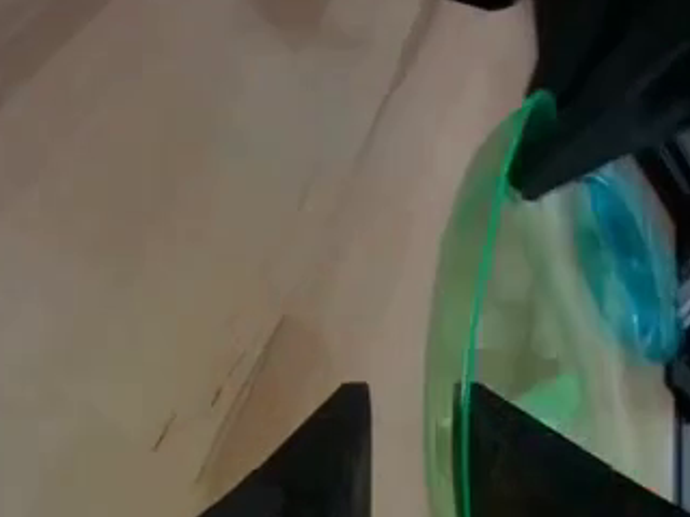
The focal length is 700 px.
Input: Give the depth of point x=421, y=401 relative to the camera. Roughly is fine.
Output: 29 centimetres
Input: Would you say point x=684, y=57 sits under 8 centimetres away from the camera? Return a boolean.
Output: False
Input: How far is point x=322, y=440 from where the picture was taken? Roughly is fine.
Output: 8 centimetres
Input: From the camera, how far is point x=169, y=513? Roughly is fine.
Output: 20 centimetres
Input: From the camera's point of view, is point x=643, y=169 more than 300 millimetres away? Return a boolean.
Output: True
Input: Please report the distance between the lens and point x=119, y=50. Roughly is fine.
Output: 23 centimetres
